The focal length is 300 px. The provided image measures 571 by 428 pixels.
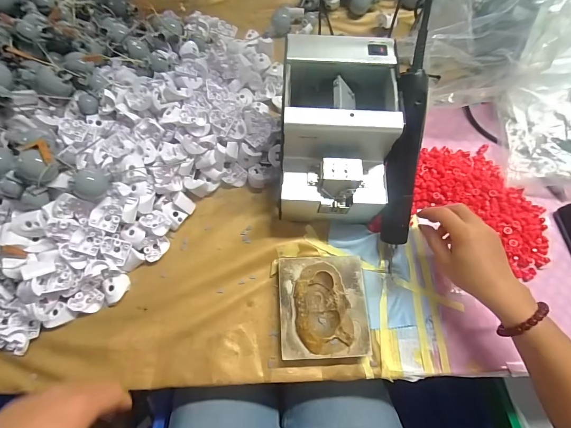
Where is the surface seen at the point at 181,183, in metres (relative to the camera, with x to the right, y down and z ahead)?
(-0.142, -0.042, 0.414)

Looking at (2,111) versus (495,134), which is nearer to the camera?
(2,111)

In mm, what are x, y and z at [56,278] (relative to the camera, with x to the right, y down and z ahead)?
(-270, 76, 358)

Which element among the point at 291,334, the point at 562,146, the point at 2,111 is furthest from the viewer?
the point at 562,146

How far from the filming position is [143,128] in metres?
0.41

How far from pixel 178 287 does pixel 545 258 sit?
1.616 ft

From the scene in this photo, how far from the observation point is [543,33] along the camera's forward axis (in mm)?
383

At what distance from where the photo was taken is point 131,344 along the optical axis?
1.178 feet

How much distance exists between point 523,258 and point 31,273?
608mm

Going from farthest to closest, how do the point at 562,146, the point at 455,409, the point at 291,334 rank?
the point at 455,409 → the point at 562,146 → the point at 291,334

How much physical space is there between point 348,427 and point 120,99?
0.53 meters

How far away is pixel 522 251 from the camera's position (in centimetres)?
41.2

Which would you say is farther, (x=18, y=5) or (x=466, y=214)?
(x=18, y=5)

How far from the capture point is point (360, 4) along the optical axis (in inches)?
22.78

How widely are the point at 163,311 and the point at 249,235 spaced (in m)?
0.14

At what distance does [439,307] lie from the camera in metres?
0.39

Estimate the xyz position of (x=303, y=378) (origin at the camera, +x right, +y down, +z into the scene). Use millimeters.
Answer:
(21, 194, 358)

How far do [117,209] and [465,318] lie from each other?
45.2 centimetres

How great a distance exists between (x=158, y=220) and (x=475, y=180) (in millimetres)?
449

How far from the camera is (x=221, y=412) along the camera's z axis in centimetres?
40.8

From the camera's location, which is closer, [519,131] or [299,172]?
[299,172]

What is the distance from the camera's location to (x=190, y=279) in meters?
0.39

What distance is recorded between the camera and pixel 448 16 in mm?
495
